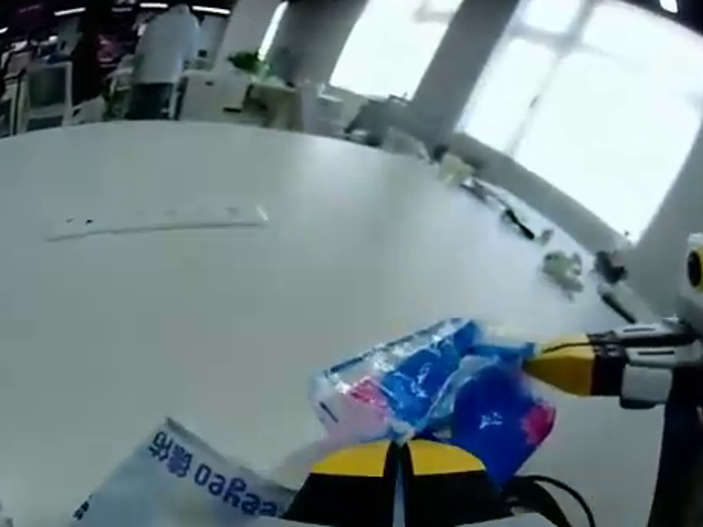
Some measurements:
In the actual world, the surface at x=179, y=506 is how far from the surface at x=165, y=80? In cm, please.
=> 265.0 centimeters
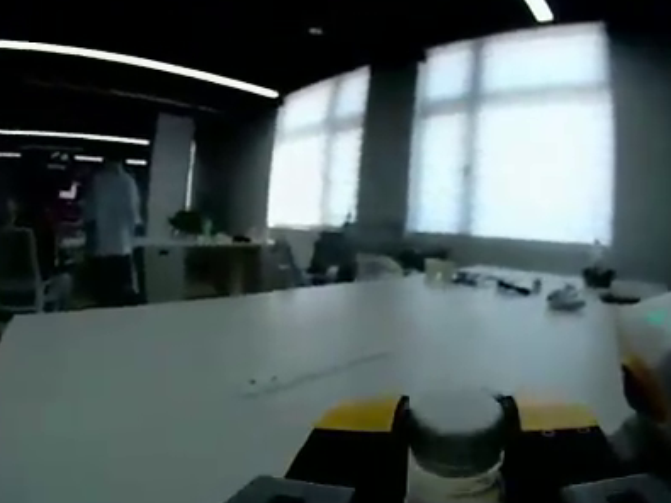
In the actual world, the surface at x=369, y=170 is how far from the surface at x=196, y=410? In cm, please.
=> 324.8 centimeters
